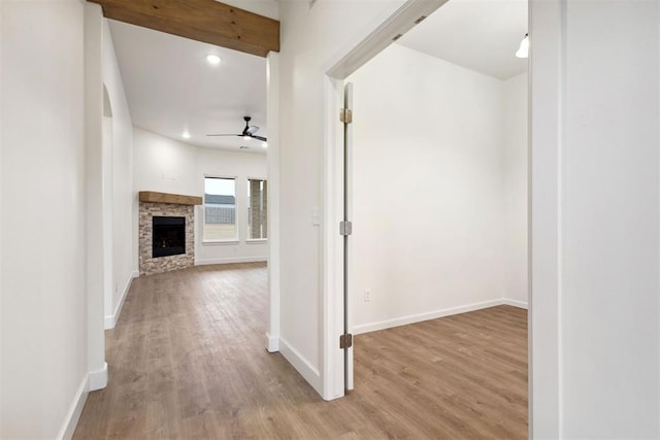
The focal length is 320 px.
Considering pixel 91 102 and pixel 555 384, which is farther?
pixel 91 102

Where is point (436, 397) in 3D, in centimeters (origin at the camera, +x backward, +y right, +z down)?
(-203, 67, 112)

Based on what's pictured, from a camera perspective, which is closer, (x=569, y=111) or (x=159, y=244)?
(x=569, y=111)

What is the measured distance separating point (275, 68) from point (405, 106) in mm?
1466

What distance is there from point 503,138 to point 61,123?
4556mm

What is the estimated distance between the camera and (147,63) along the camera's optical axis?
3812 mm

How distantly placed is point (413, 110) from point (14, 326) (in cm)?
351

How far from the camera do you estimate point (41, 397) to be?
1276 mm

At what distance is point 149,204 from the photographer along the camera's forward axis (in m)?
6.66

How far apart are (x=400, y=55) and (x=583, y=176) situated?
312cm

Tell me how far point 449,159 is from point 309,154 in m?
2.20

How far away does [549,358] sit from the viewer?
0.89m

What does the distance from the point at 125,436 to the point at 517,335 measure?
3213 mm

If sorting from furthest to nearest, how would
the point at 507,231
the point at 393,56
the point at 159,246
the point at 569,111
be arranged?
the point at 159,246
the point at 507,231
the point at 393,56
the point at 569,111

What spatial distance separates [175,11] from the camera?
7.68 ft

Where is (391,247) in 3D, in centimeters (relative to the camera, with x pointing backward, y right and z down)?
(-342, 65, 30)

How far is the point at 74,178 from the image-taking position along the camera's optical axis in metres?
1.81

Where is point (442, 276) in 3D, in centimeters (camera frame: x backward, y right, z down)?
(-376, 132, 66)

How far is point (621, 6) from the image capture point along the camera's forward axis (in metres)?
0.74

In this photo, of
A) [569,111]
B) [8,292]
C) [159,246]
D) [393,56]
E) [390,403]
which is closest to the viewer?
[569,111]

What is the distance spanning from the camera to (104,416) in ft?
5.98

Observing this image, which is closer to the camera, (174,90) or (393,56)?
(393,56)

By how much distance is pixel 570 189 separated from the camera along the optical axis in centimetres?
84
